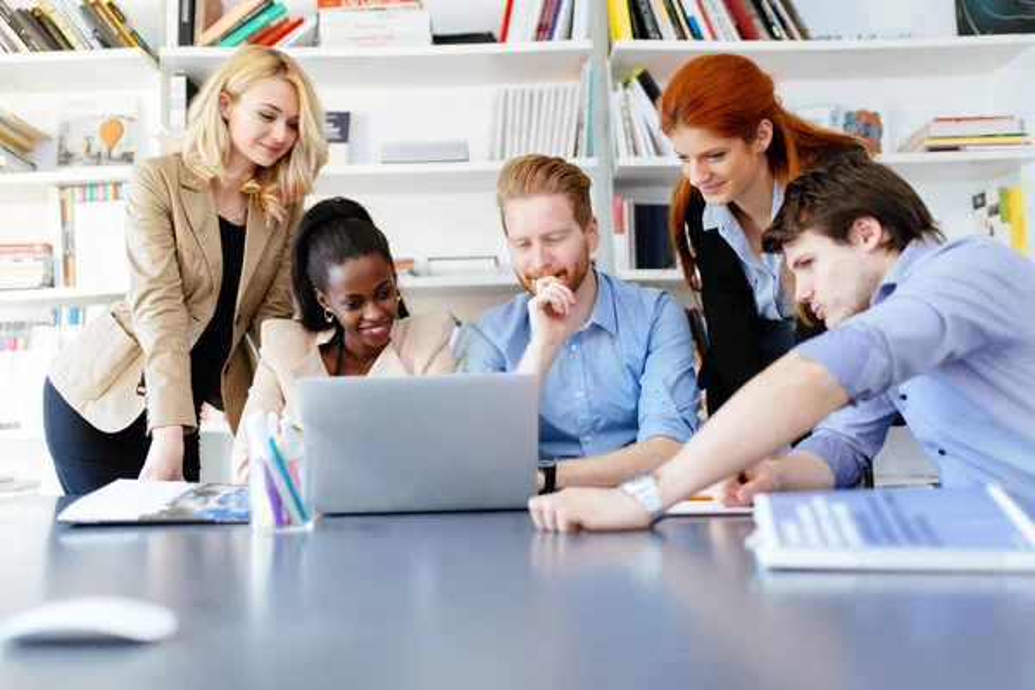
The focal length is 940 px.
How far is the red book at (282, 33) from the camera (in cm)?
295.5
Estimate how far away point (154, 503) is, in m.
1.188
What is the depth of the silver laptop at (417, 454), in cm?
111.8
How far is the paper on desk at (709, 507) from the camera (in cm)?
112.9
